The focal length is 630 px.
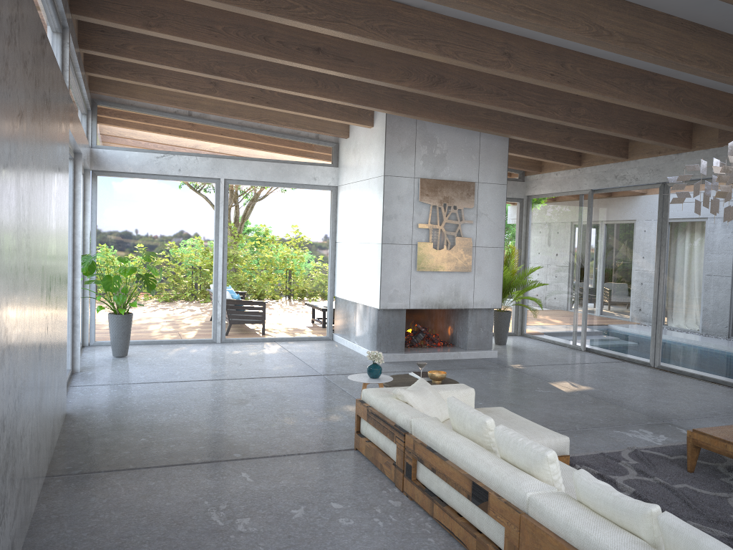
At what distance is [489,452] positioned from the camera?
3631 mm

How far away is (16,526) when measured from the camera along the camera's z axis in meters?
3.23

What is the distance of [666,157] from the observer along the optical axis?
9.10 metres

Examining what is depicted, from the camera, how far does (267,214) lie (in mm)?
10635

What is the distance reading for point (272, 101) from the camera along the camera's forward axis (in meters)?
8.88

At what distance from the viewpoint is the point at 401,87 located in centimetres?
720

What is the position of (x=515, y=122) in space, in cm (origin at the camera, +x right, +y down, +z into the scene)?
(212, -218, 904)

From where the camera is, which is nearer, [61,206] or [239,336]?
[61,206]

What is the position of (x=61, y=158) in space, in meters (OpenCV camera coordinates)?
(-2.51, -0.95, 5.21)

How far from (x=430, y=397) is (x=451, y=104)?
16.4 feet

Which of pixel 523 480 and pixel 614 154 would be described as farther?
pixel 614 154

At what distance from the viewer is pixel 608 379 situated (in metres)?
8.45

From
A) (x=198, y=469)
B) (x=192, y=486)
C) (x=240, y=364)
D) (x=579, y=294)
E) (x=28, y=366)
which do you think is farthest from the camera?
(x=579, y=294)

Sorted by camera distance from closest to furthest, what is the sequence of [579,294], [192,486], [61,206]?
[192,486], [61,206], [579,294]

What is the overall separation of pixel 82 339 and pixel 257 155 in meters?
3.97

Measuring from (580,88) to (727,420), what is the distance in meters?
3.76

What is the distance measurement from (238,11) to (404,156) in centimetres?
409

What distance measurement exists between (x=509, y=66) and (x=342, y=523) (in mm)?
4578

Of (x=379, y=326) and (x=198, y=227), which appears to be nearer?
(x=379, y=326)

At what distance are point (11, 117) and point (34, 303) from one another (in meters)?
1.26

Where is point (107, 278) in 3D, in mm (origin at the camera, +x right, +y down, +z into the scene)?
(-3397, 52, 8309)

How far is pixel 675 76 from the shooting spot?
696cm

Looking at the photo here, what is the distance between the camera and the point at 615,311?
33.5 ft
